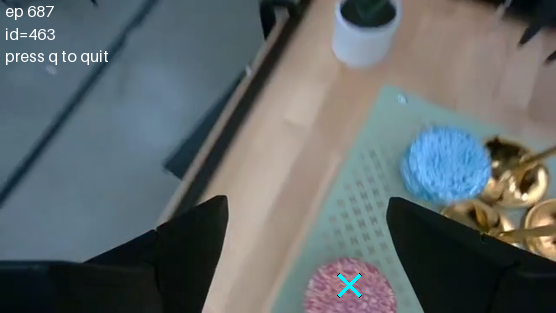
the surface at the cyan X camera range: 197 mm
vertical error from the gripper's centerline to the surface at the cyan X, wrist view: Down 96 mm
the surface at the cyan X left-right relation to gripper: Right
